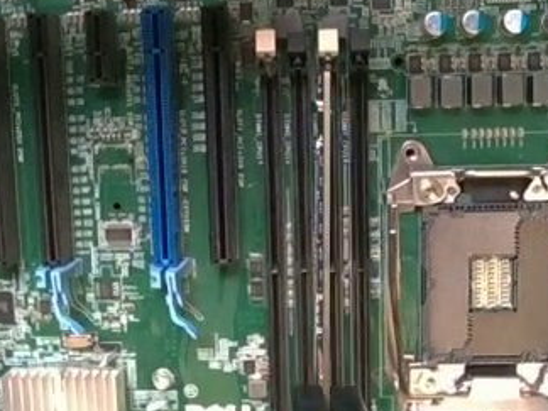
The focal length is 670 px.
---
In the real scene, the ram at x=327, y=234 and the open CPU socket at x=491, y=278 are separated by 6.1 cm, point to point.
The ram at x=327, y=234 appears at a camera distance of 24.0 cm.
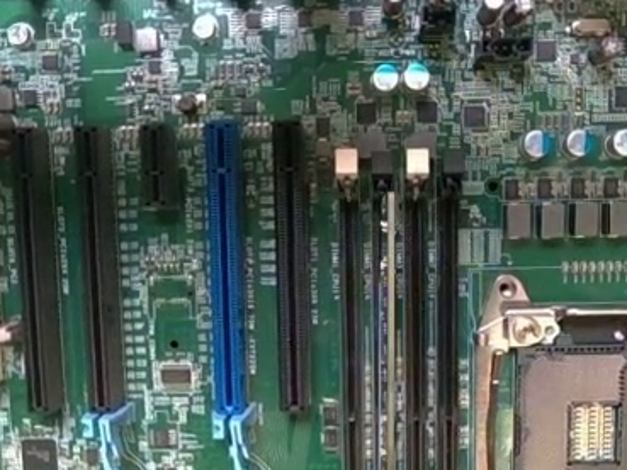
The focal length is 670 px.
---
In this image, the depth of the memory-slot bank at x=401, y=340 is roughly 21.1 cm.
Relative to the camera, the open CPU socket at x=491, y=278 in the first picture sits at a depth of 24.1 cm.
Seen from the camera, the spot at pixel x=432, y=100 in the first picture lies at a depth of 23.0 cm.
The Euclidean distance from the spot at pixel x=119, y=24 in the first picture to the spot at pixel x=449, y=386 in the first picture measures 17.6 cm.
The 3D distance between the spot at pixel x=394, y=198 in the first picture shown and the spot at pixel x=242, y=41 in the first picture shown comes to 7.7 cm.
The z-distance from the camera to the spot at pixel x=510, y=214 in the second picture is 20.3 cm.
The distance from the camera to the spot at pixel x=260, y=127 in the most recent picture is 21.4 cm.
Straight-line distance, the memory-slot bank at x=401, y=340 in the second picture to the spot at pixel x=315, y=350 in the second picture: 2.8 cm.
